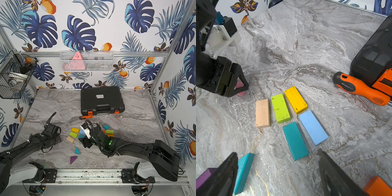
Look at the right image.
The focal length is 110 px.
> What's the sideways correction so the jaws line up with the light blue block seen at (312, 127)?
right 2.5 inches
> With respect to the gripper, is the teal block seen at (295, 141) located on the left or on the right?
right
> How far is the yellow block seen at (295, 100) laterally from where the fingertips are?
right 1.4 inches
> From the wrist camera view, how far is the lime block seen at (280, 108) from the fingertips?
5.9 inches
